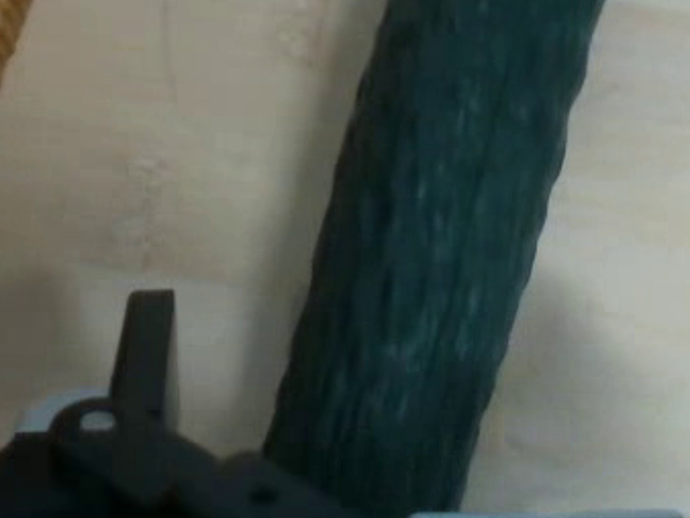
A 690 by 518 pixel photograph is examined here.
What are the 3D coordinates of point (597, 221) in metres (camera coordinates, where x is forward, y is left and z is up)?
(0.238, -0.047, 0.007)

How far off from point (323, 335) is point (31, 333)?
0.058m

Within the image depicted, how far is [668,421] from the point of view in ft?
0.753

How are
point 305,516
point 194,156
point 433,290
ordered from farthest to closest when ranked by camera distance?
1. point 194,156
2. point 433,290
3. point 305,516

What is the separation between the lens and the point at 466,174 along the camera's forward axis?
20.2 cm

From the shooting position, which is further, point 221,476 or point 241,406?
point 241,406

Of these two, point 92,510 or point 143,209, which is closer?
point 92,510

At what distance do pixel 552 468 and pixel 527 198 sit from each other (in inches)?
1.99

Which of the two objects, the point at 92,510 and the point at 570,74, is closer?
the point at 92,510

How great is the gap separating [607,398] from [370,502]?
58 millimetres

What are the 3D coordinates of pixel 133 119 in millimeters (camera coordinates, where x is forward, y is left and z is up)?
(235, 41, 27)

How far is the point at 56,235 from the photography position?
22.8cm

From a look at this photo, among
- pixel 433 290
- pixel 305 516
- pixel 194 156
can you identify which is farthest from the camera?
pixel 194 156

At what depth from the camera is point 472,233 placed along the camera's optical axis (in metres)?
0.201

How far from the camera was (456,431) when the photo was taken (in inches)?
7.85

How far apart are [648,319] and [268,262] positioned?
7.0 cm

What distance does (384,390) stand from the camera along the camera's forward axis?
194 millimetres

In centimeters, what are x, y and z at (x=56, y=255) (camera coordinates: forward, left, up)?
(22.7, 5.4, 0.0)

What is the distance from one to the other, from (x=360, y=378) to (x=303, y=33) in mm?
80

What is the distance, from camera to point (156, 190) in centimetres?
23.2

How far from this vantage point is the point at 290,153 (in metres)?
0.236

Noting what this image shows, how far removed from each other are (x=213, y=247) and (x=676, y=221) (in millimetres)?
87

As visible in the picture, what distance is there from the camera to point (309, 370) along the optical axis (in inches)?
7.91
